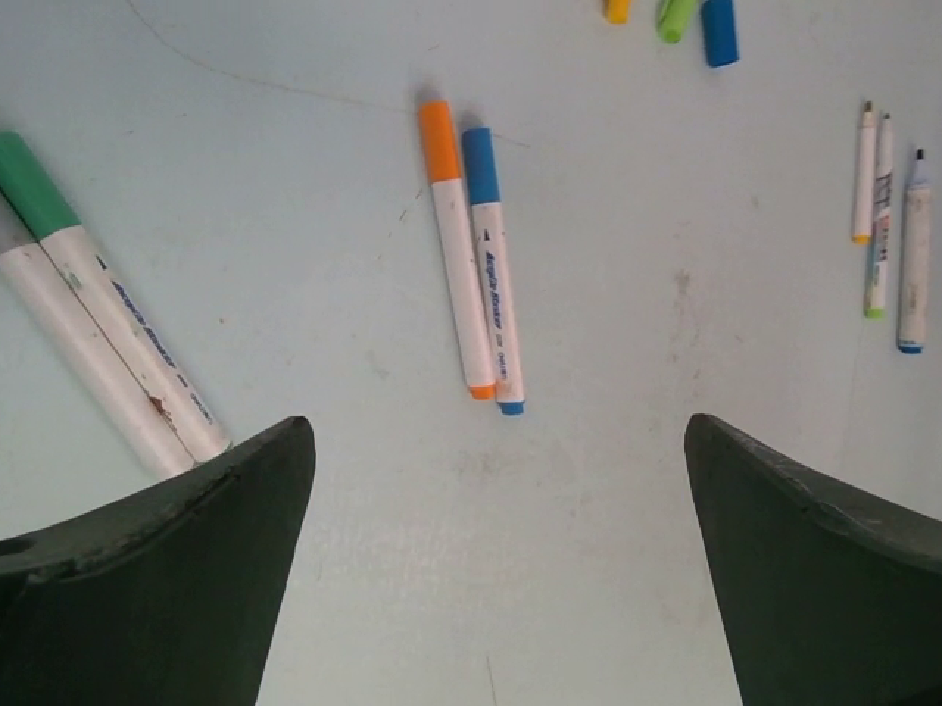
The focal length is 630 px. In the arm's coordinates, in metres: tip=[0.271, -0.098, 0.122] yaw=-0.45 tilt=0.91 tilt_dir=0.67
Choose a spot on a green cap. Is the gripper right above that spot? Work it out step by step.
Green cap: pixel (16, 172)
Spot straight below the gripper: (355, 374)
Gap right in the picture ≈ -0.103 m
Gap up in the picture ≈ 0.067 m
Picture right, in the arm's axes = (cos(yaw), sin(yaw)) = (cos(-0.45), sin(-0.45)) = (0.900, -0.435)
Picture up, in the arm's axes = (-sin(yaw), cos(yaw)) = (0.435, 0.900)
Move = gap right × picture right + gap up × picture up = -0.103 × (0.900, -0.435) + 0.067 × (0.435, 0.900) = (-0.064, 0.105) m
Goal = tip + move = (0.271, -0.098) + (-0.064, 0.105) = (0.207, 0.007) m
Length of the move = √((-0.064)² + 0.105²) = 0.123 m
Lined up (within 0.02 m)? 0.123 ≥ 0.02, so no
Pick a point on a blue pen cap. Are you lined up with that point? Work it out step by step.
Blue pen cap: pixel (476, 138)
Spot straight below the gripper: (355, 374)
Gap right in the picture ≈ 0.050 m
Gap up in the picture ≈ 0.095 m
Picture right, in the arm's axes = (cos(yaw), sin(yaw)) = (cos(-0.45), sin(-0.45)) = (0.900, -0.435)
Picture up, in the arm's axes = (-sin(yaw), cos(yaw)) = (0.435, 0.900)
Move = gap right × picture right + gap up × picture up = 0.050 × (0.900, -0.435) + 0.095 × (0.435, 0.900) = (0.086, 0.064) m
Goal = tip + move = (0.271, -0.098) + (0.086, 0.064) = (0.357, -0.034) m
Length of the move = √(0.086² + 0.064²) = 0.107 m
Lined up (within 0.02 m)? 0.107 ≥ 0.02, so no
